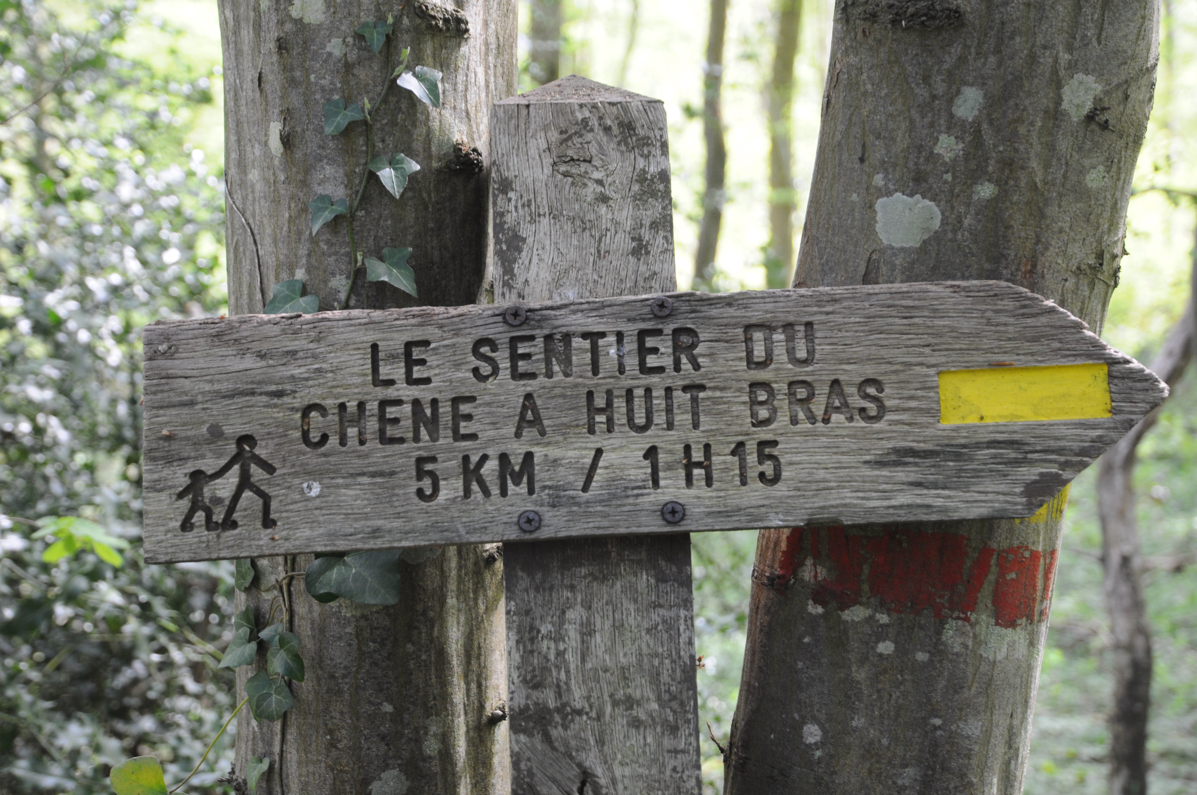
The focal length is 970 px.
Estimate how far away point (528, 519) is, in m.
0.551
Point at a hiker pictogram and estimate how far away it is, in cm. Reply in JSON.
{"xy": [242, 487], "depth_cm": 55.8}
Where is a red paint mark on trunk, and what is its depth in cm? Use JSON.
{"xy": [1016, 586], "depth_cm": 61.6}
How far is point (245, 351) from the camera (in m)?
0.561
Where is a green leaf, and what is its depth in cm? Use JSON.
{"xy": [356, 577], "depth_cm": 62.3}
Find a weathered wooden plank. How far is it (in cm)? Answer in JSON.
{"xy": [562, 441], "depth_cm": 55.4}
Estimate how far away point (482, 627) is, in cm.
71.5
